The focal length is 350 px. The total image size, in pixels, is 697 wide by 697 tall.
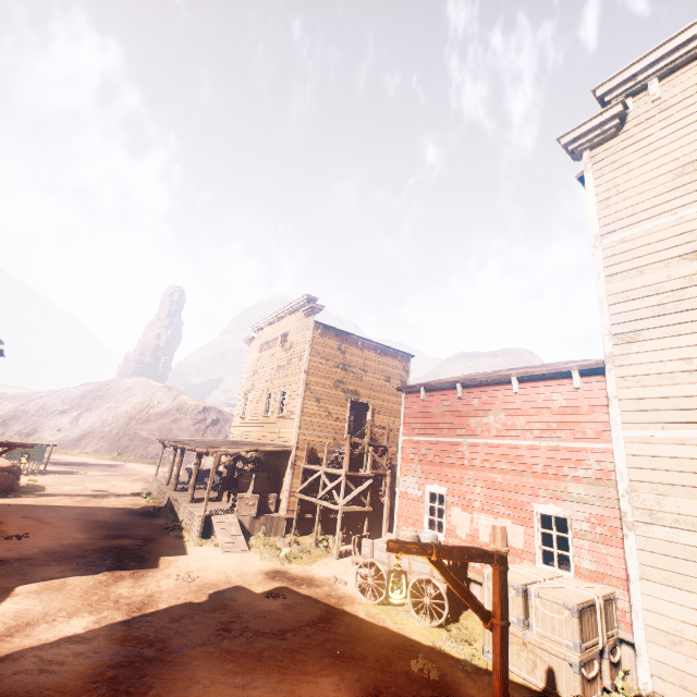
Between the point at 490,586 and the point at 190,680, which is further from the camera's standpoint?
the point at 490,586

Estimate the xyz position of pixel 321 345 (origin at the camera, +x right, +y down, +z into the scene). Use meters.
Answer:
(-1.53, -0.16, 20.03)

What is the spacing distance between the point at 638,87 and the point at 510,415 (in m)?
8.69

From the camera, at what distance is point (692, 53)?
6.95 meters

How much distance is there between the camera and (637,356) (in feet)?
21.3

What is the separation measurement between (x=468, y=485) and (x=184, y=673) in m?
8.92

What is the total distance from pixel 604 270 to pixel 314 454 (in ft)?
49.8

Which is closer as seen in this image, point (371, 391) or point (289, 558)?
point (289, 558)

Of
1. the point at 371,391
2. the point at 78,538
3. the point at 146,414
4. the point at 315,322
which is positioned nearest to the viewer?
the point at 78,538

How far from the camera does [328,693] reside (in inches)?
246

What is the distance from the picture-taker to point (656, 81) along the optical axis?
291 inches

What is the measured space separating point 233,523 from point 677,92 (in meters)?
19.1

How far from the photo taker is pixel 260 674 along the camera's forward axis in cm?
656

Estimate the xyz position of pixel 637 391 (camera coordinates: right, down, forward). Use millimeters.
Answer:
(5267, 784, 6348)

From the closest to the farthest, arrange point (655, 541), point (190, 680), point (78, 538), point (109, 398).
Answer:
1. point (655, 541)
2. point (190, 680)
3. point (78, 538)
4. point (109, 398)

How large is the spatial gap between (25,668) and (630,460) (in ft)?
36.6

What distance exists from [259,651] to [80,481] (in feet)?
86.4

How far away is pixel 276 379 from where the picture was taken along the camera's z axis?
21.8m

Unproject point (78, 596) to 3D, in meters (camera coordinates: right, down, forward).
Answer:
(-6.78, 6.23, 8.77)

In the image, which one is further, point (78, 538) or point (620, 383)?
point (78, 538)

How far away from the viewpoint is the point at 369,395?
21516 mm

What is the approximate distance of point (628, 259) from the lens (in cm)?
700

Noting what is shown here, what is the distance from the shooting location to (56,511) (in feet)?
54.7
